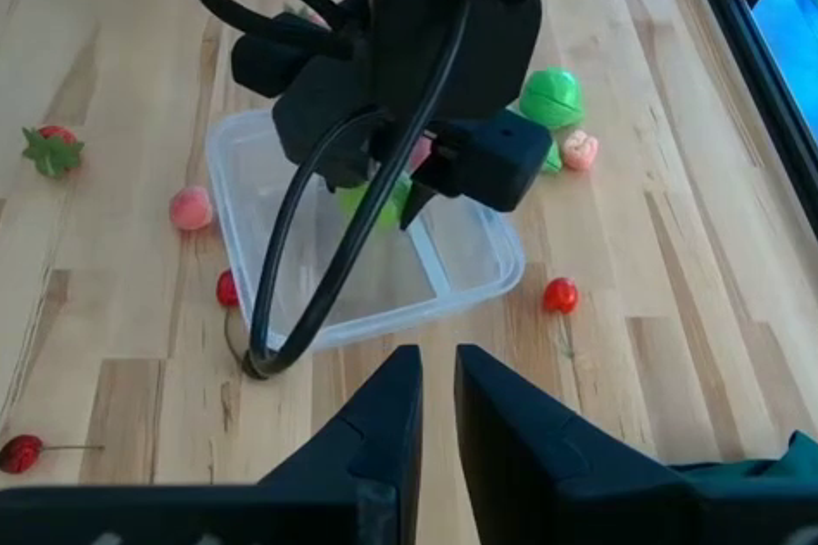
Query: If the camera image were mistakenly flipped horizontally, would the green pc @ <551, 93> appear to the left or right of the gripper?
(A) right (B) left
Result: (B) left
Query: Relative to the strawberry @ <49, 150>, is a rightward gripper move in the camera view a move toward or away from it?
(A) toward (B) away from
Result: (B) away from
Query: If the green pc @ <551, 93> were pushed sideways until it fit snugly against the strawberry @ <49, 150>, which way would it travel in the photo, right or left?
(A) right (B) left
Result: (B) left
